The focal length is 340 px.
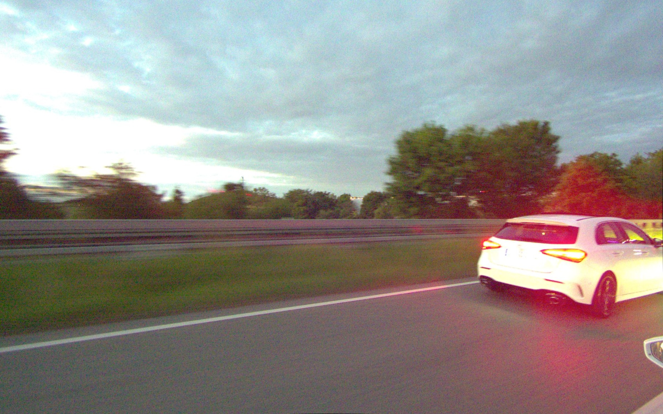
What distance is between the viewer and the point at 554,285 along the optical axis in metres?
4.17

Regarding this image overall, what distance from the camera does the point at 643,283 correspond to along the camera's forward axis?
5542mm

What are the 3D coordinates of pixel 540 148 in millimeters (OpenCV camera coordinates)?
(20305, -5784, 33466)

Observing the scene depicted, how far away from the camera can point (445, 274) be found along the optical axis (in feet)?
16.5

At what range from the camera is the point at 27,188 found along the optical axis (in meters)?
16.0

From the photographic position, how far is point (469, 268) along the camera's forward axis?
4.74 meters

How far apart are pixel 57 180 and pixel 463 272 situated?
62.4 ft

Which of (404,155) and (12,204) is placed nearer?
(12,204)

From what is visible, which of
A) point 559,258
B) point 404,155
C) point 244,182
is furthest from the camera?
point 244,182

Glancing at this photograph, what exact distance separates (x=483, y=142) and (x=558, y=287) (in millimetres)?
24685

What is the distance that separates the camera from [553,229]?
460 cm

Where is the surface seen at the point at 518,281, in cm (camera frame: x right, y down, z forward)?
(226, 85, 418)

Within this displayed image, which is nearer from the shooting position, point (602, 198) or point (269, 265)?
point (269, 265)

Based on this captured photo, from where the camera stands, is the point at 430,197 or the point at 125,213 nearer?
the point at 125,213

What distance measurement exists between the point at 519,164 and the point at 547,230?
106ft

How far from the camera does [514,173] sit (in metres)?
32.3

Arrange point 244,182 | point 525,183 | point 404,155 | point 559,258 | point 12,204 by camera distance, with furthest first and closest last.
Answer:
point 244,182, point 525,183, point 404,155, point 12,204, point 559,258

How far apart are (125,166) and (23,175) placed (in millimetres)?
5076

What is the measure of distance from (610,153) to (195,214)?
174 ft

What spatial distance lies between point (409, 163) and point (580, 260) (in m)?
24.6

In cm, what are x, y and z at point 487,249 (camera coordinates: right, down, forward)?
(206, 51, 458)

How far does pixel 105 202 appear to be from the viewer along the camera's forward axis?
56.8 ft

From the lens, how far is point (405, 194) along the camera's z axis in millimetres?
29267
